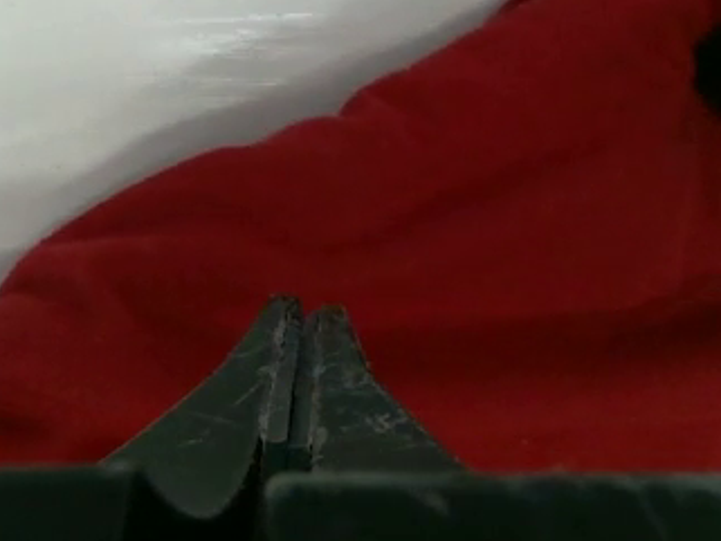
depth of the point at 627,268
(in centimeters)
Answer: 22.7 cm
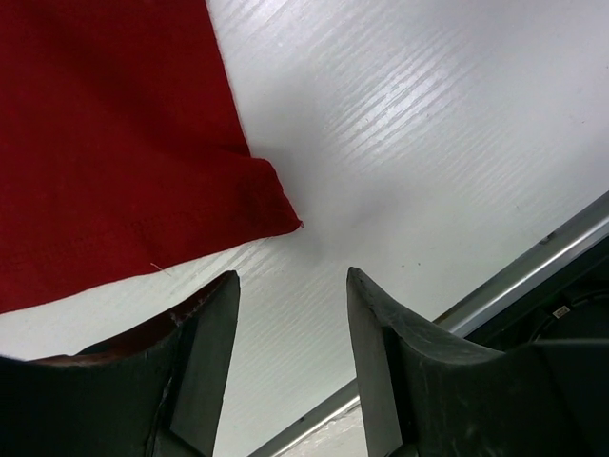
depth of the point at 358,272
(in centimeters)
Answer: 14.6 cm
